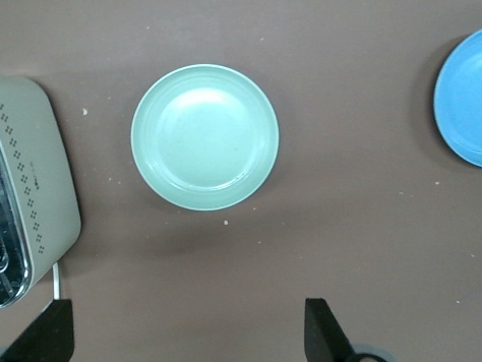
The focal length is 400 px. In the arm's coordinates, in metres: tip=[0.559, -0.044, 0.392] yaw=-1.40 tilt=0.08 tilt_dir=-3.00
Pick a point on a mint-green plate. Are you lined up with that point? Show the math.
Mint-green plate: at (204, 137)
Going straight down, the gripper lands at: (208, 153)
Error right in the image ≈ -0.004 m
Error up in the image ≈ 0.023 m
Image right, in the arm's axes = (cos(yaw), sin(yaw)) = (cos(-1.40), sin(-1.40)) = (0.170, -0.985)
Image up, in the arm's axes = (-sin(yaw), cos(yaw)) = (0.985, 0.170)
Move = error right · image right + error up · image up = -0.004 · (0.170, -0.985) + 0.023 · (0.985, 0.170) = (0.022, 0.008) m
New position = tip + move = (0.559, -0.044) + (0.022, 0.008) = (0.581, -0.036) m
Length of the move = √(0.022² + 0.008²) = 0.023 m
Lined up (within 0.02 m)? 0.023 ≥ 0.02, so no
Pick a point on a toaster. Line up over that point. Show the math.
Toaster: at (39, 184)
Going straight down, the gripper lands at: (208, 153)
Error right in the image ≈ -0.190 m
Error up in the image ≈ -0.013 m
Image right, in the arm's axes = (cos(yaw), sin(yaw)) = (cos(-1.40), sin(-1.40)) = (0.170, -0.985)
Image up, in the arm's axes = (-sin(yaw), cos(yaw)) = (0.985, 0.170)
Move = error right · image right + error up · image up = -0.190 · (0.170, -0.985) + (-0.013) · (0.985, 0.170) = (-0.045, 0.185) m
New position = tip + move = (0.559, -0.044) + (-0.045, 0.185) = (0.514, 0.141) m
Length of the move = √((-0.045)² + 0.185²) = 0.190 m
Lined up to begin with (within 0.02 m)? 0.190 ≥ 0.02, so no
